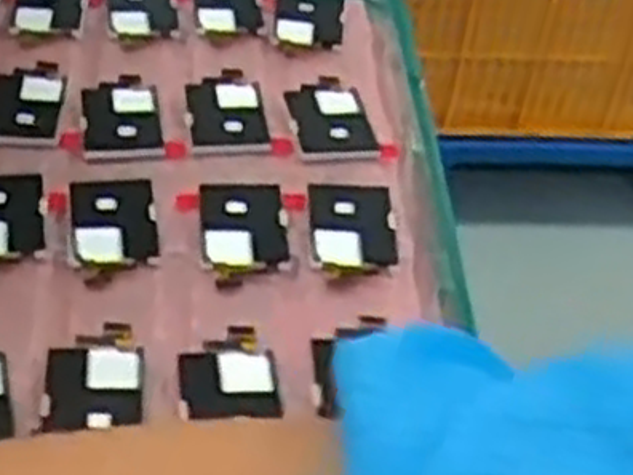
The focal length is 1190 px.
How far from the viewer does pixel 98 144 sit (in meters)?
0.49

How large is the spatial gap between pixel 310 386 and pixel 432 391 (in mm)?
132

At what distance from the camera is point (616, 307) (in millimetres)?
1699

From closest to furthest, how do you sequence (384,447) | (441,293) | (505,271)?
(384,447) → (441,293) → (505,271)

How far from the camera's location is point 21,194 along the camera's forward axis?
1.507 ft

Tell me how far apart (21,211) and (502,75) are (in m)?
1.06

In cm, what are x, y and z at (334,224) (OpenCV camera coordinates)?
(0.7, -0.5, 46.7)

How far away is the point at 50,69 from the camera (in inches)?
20.55

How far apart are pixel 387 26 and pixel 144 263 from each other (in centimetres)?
21.6

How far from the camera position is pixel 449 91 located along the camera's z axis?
1.46 metres

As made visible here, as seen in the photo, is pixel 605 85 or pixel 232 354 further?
pixel 605 85

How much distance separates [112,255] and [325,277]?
8.1 cm

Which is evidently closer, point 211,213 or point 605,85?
point 211,213

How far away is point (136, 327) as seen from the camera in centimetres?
41.9

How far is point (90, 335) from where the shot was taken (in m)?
0.41

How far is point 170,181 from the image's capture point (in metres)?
0.48

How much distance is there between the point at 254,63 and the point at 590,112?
3.564ft

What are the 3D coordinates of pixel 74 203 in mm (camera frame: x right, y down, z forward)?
(-95, -13, 461)

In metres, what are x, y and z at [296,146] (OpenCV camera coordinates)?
(-0.009, -0.038, 0.501)

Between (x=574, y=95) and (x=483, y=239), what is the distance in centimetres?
22.4

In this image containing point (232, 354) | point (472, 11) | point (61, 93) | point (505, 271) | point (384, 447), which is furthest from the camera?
point (505, 271)

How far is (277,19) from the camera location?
56.6 centimetres

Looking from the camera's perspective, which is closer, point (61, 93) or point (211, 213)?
point (211, 213)
